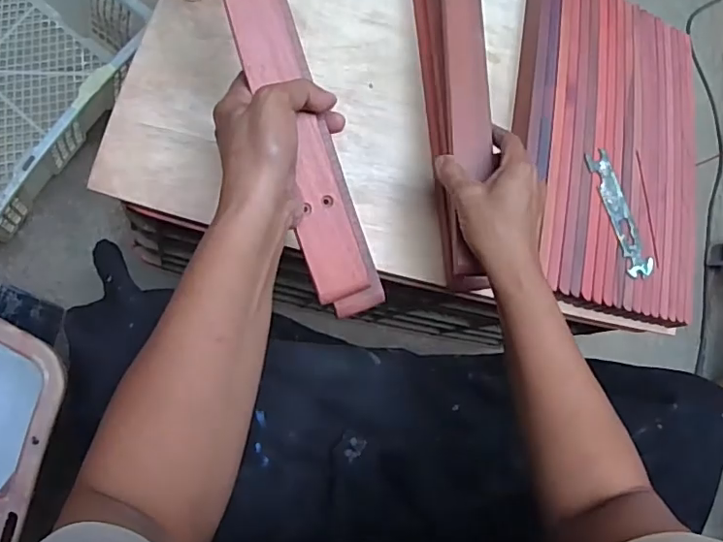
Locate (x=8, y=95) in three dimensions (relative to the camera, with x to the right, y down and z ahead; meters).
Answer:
(-0.508, -0.227, 0.712)

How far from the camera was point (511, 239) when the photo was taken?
0.416 meters

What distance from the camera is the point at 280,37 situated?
357 millimetres

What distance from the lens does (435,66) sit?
1.699ft

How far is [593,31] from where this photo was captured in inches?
22.75

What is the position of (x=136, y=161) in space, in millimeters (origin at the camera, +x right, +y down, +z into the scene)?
(-183, -84, 453)

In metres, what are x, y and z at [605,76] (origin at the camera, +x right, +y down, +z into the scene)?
(0.262, -0.204, 0.576)

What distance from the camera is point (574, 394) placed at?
382mm

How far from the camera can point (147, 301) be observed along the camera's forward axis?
1.203 feet

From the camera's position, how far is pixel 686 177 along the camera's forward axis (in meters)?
0.592

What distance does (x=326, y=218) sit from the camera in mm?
373

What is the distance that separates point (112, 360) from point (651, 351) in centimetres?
96.6

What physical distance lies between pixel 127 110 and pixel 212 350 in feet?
0.818

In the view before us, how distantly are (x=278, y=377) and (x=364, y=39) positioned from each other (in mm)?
320

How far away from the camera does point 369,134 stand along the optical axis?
1.714 ft

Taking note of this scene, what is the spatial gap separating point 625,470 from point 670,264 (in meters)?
0.289
